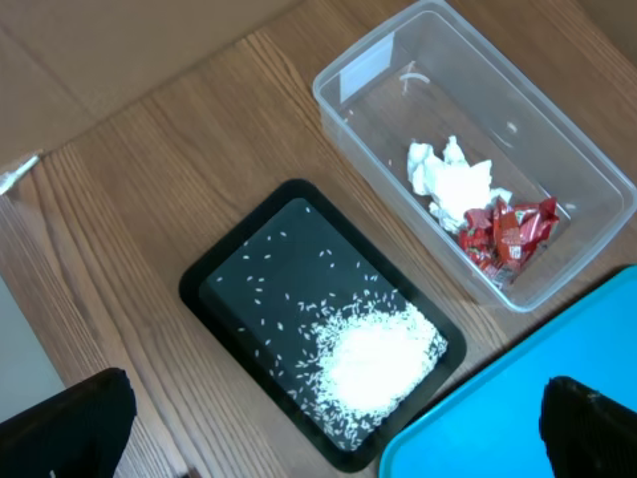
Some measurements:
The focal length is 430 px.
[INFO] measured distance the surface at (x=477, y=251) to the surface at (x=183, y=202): 0.344 m
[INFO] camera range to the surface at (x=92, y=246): 0.509 m
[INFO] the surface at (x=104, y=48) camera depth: 0.460 m
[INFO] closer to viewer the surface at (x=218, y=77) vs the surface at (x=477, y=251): the surface at (x=477, y=251)
